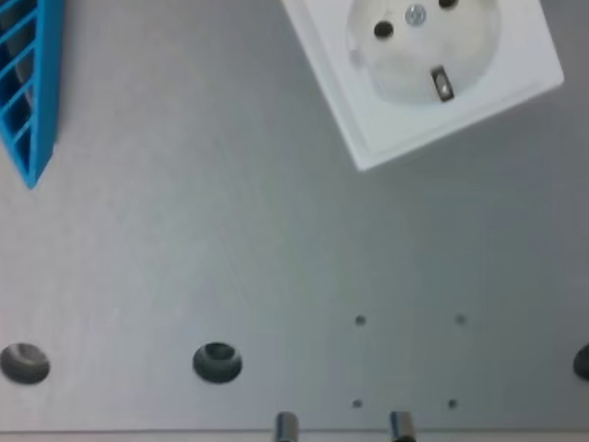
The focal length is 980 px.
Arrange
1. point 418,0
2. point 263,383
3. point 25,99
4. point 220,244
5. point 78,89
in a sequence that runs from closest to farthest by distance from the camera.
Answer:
point 418,0, point 25,99, point 78,89, point 220,244, point 263,383

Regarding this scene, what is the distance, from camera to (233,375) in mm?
360

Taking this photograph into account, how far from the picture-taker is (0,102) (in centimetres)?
28.8

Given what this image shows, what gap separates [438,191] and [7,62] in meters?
0.14

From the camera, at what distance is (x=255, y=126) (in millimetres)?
322

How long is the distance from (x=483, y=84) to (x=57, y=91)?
13.3 cm

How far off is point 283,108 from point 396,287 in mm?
76

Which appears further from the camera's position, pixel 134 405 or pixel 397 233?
pixel 134 405

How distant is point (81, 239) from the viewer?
0.34 m

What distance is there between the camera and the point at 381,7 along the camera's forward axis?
27.2cm

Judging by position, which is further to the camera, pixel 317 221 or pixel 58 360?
pixel 58 360

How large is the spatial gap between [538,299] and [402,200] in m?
0.06

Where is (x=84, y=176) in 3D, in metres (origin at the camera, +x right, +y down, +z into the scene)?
(-0.069, -0.014, 0.329)

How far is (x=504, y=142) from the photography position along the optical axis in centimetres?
32.5

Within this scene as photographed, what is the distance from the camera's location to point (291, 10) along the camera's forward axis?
259 millimetres

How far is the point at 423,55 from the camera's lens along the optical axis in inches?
10.98

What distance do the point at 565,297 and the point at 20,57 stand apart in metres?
0.20

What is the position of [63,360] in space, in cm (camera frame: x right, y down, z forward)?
(-8.4, 5.1, 35.8)

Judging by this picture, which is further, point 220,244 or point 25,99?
point 220,244

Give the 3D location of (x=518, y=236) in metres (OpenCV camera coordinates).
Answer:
(0.078, 0.005, 0.338)

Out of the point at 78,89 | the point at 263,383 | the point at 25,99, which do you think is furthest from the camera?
the point at 263,383

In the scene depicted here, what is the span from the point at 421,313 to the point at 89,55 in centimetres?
14.3

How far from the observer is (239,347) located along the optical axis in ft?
1.17
